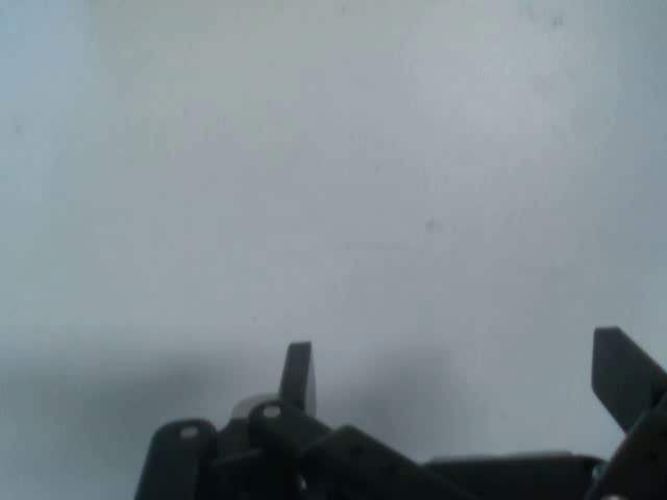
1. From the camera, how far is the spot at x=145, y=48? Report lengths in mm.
255 millimeters.
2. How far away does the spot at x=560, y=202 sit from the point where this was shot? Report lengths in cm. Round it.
27 centimeters.
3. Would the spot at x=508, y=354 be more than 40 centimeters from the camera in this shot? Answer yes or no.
No.
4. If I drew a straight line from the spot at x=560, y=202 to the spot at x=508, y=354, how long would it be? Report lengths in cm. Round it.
7 centimeters.
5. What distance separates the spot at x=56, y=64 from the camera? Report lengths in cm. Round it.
25 centimeters.
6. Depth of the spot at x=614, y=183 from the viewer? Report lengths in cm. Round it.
27 centimeters.
